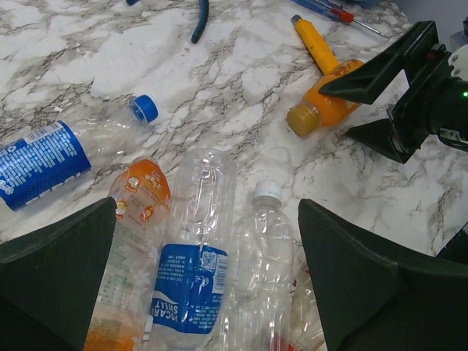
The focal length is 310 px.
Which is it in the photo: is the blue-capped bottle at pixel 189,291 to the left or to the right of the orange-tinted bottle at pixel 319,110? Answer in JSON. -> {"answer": "left"}
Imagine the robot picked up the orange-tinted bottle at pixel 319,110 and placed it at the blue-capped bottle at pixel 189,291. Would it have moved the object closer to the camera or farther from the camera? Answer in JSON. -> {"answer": "closer"}
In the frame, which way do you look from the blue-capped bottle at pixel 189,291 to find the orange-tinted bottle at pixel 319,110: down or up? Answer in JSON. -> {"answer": "up"}
